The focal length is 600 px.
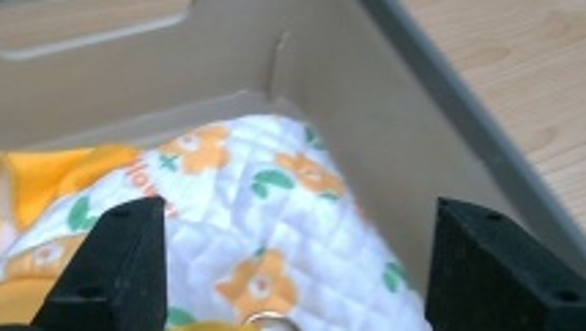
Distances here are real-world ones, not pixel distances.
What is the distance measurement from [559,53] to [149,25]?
23.0 cm

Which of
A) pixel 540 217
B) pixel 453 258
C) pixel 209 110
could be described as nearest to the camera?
pixel 453 258

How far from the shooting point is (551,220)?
0.168m

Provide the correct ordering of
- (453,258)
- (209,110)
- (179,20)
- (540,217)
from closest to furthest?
1. (453,258)
2. (540,217)
3. (179,20)
4. (209,110)

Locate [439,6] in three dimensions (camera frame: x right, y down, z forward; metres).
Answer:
(0.084, -0.091, 0.361)

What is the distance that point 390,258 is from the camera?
214 millimetres

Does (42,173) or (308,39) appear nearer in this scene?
(42,173)

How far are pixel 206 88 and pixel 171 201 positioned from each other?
88 mm

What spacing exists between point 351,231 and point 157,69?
0.378 feet

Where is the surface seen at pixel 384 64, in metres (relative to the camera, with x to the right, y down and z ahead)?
(0.033, -0.036, 0.223)

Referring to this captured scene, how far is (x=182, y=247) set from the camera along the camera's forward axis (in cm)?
18.8

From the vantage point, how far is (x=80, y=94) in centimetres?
25.3

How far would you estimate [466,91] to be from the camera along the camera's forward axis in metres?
0.192

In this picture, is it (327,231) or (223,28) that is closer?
(327,231)

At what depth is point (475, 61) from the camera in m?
0.336

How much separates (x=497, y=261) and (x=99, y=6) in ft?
0.833

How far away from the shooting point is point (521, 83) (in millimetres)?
329

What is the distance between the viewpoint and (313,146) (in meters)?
0.249

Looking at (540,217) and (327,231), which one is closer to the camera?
(540,217)

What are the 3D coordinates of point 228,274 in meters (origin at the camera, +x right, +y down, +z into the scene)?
(-0.022, 0.036, 0.194)

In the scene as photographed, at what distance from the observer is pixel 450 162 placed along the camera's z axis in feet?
0.661

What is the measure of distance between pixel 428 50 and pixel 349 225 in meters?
0.065

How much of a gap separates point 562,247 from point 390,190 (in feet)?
0.280
